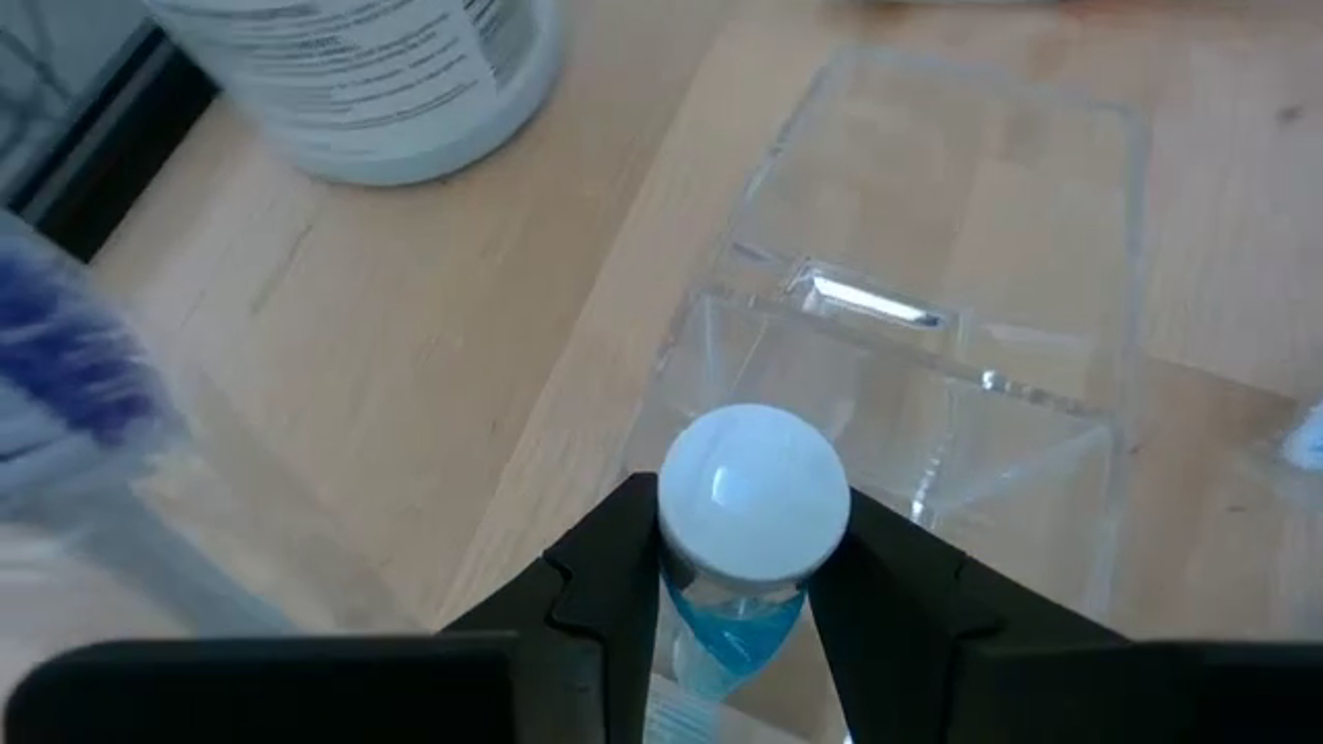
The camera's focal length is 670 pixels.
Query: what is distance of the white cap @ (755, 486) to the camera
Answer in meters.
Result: Along the camera's viewing axis, the white cap @ (755, 486) is 0.076 m out.
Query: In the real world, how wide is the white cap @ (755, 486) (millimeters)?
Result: The physical width of the white cap @ (755, 486) comes out to 21 mm.
